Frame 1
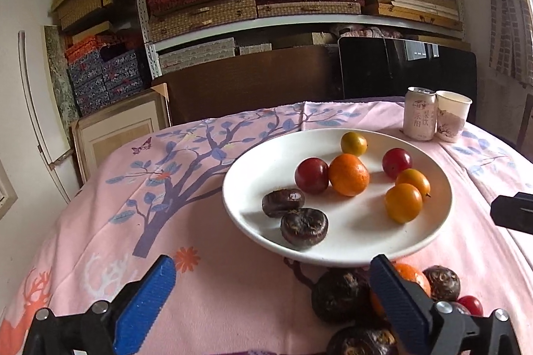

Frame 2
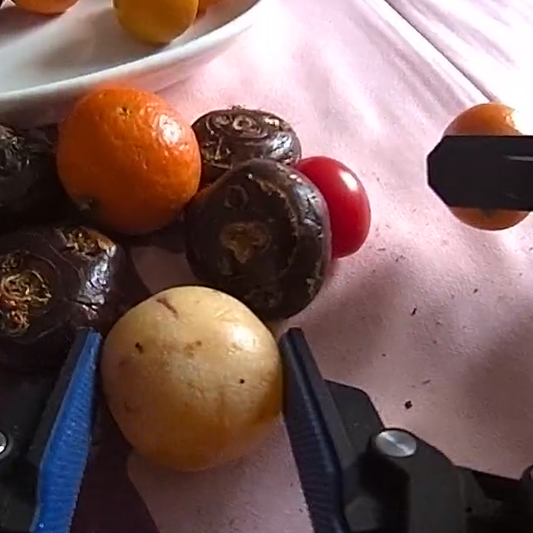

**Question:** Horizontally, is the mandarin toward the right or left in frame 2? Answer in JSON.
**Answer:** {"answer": "left"}

